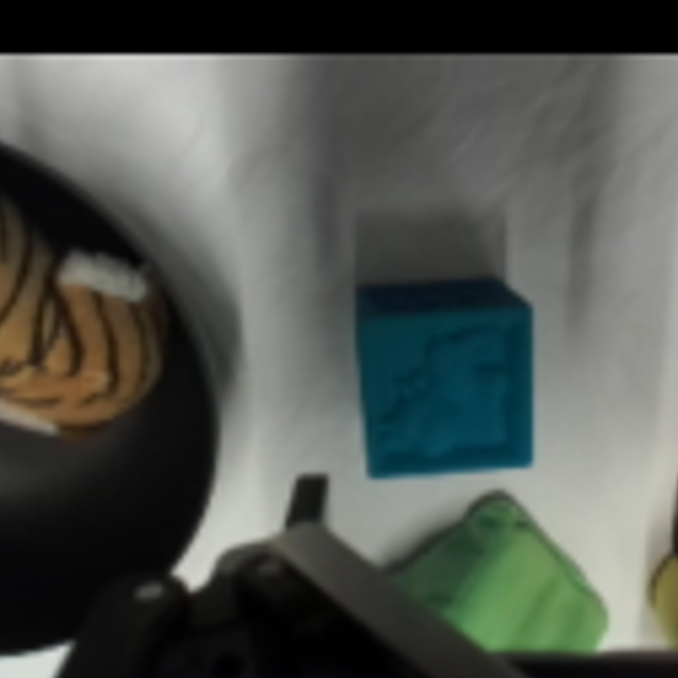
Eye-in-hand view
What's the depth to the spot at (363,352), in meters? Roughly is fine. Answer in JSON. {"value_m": 0.20}
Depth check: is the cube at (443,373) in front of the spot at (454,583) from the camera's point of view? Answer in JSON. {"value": true}
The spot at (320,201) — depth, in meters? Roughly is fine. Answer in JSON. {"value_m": 0.25}
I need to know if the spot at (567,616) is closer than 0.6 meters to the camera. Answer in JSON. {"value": true}
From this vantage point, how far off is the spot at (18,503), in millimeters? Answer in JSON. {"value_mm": 268}
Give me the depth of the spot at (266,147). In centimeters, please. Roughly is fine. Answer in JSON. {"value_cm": 24}
